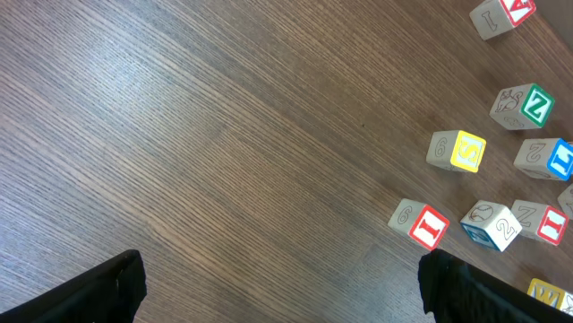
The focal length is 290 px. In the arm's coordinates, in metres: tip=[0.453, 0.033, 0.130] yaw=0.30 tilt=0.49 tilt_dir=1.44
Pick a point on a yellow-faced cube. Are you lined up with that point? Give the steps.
Yellow-faced cube: at (457, 149)
Going straight down, the gripper lands at: (247, 201)
Error right in the image ≈ 0.170 m
Error up in the image ≈ 0.044 m
Image right, in the arm's axes = (cos(yaw), sin(yaw)) = (cos(0.30), sin(0.30)) = (0.955, 0.296)
Image up, in the arm's axes = (-sin(yaw), cos(yaw)) = (-0.296, 0.955)
Move = error right × image right + error up × image up = 0.170 × (0.955, 0.296) + 0.044 × (-0.296, 0.955) = (0.149, 0.092) m
New position = tip + move = (0.453, 0.033) + (0.149, 0.092) = (0.602, 0.125) m
Distance to move = √(0.149² + 0.092²) = 0.175 m
Lined up (within 0.02 m)? 0.175 ≥ 0.02, so no
